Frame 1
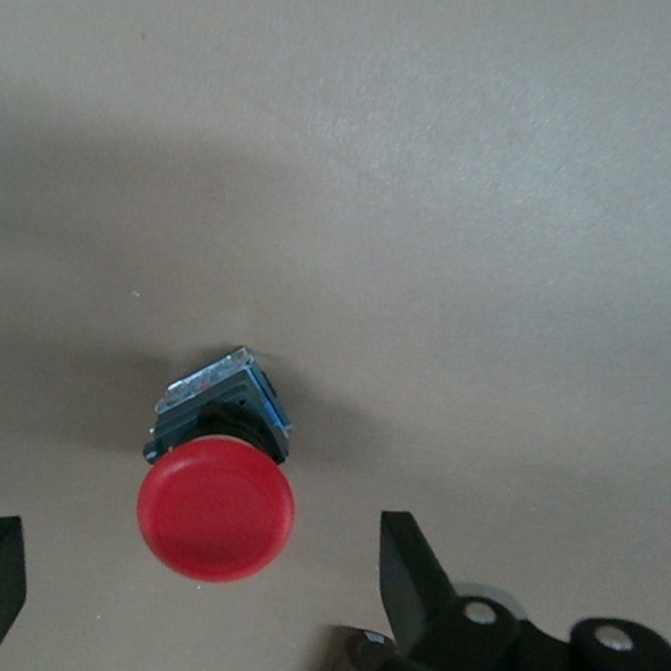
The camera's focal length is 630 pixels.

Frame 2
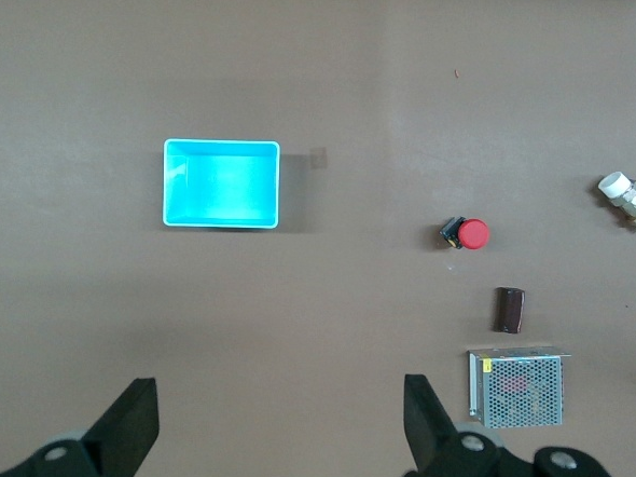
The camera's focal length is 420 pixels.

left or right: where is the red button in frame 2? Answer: Right.
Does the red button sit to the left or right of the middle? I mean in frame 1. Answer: Left.
